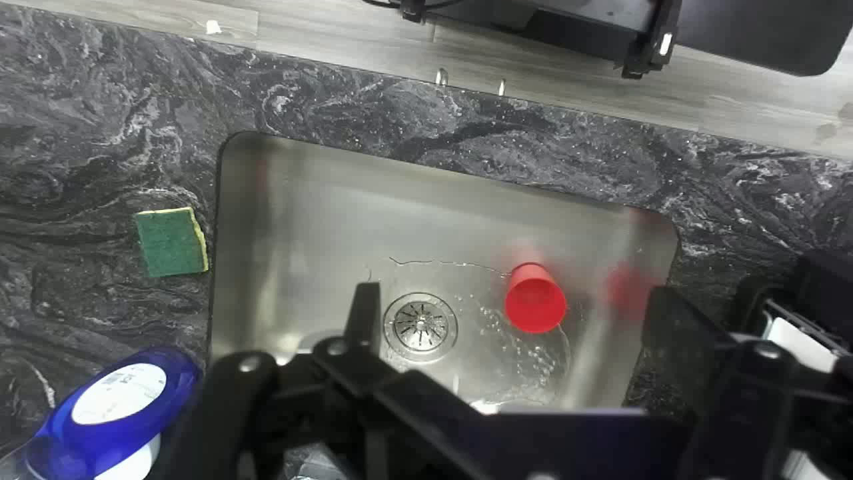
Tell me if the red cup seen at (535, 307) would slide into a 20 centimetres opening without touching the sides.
yes

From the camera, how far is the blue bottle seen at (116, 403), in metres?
0.519 metres

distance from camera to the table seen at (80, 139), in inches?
22.3 inches

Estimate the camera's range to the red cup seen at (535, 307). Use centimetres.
63.4 centimetres

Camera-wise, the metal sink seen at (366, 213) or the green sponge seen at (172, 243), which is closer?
the green sponge

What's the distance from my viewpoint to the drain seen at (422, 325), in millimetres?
747 millimetres

